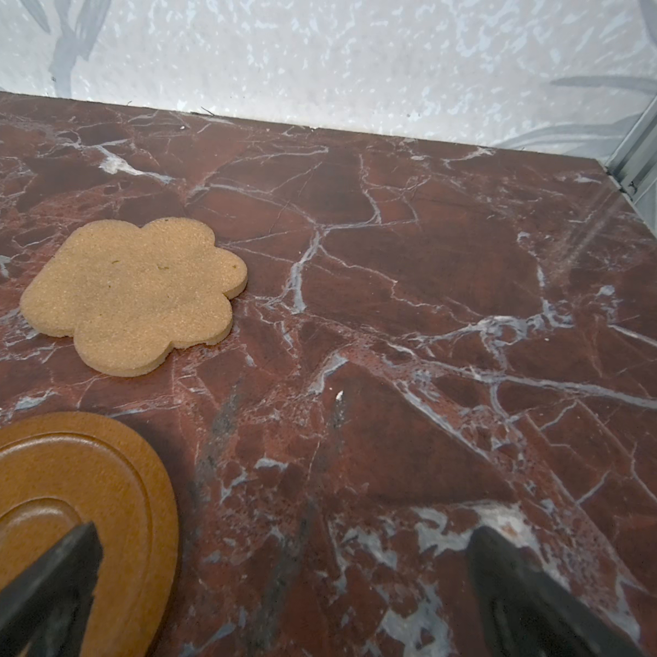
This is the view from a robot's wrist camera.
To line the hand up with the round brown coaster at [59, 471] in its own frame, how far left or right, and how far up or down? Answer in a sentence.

To center the round brown coaster at [59, 471] on the tool axis, the gripper moves 8.8cm to the left and 3.0cm down.

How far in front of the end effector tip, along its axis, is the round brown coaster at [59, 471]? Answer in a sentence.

The forward offset of the round brown coaster at [59, 471] from the gripper's fingertips along the gripper's axis is 5.2cm.

